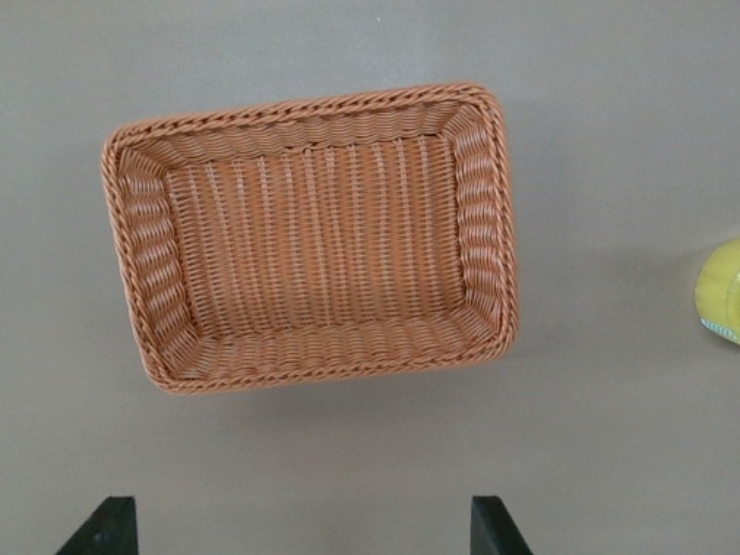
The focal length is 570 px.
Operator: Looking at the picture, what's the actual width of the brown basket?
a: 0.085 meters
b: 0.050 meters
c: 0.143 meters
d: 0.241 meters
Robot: d
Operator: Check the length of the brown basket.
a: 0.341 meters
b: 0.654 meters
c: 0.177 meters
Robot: a
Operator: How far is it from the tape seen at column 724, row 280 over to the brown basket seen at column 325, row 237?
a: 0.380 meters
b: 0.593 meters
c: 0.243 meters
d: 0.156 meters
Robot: a
